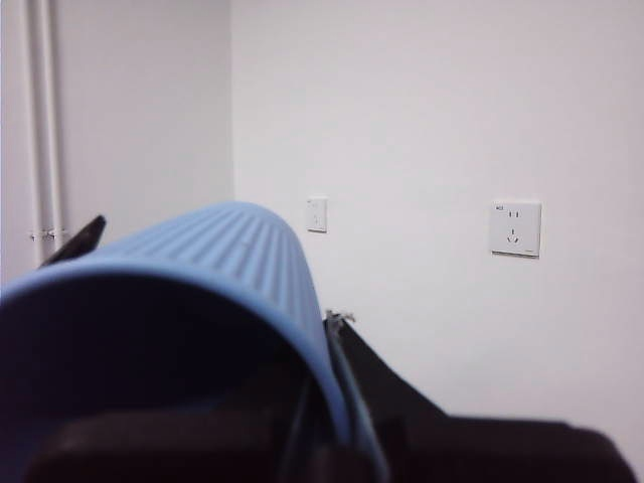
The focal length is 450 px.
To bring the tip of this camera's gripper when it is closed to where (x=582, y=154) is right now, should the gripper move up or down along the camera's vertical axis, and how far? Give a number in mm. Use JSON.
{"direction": "up", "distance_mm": 155}

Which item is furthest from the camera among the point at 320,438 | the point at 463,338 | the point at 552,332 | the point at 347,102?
the point at 347,102

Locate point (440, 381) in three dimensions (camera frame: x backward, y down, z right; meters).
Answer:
(-0.909, 0.284, 0.220)

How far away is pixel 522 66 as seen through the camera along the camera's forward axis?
2.406ft

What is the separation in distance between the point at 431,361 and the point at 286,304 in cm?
88.4

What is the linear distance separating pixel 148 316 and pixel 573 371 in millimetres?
742

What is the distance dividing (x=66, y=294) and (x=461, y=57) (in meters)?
0.816

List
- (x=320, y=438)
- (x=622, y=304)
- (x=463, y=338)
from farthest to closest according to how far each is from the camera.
(x=463, y=338)
(x=622, y=304)
(x=320, y=438)

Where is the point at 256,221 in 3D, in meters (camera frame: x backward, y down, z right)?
(-0.181, -0.007, -0.030)

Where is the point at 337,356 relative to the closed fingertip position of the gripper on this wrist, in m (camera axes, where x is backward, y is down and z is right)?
(0.030, 0.001, 0.002)

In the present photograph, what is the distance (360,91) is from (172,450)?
960mm

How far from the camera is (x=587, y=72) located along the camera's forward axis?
2.205 feet

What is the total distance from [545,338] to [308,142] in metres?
0.637

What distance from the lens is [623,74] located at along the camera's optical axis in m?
0.643

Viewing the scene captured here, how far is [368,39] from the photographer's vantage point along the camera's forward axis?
92.3 centimetres

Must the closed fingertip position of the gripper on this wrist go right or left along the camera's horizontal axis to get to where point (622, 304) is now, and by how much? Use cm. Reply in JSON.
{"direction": "right", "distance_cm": 42.5}

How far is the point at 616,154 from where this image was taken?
658 mm

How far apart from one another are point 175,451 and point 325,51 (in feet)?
3.386

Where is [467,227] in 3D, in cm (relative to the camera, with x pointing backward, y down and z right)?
(-82.5, -2.2, 25.0)

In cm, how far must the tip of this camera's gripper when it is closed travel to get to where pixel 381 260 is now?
84.1

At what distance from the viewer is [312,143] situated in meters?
1.045

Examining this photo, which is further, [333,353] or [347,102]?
[347,102]

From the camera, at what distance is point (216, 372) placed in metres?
0.172

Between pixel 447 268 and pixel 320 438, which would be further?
pixel 447 268

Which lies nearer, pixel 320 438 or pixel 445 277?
pixel 320 438

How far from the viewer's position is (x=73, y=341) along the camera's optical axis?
0.128 m

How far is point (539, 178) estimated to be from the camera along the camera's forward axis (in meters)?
0.730
